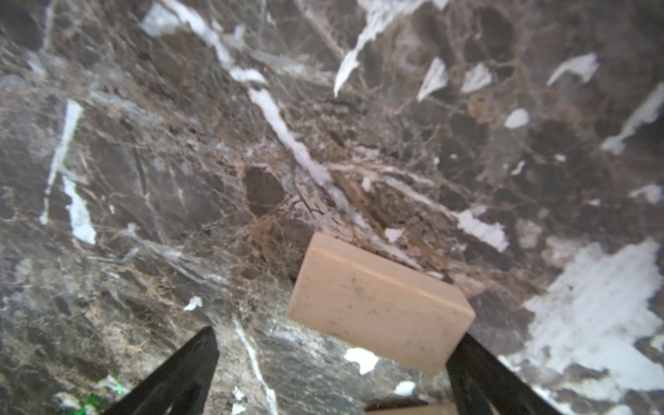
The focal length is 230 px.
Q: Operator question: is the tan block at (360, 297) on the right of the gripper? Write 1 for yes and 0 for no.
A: 1
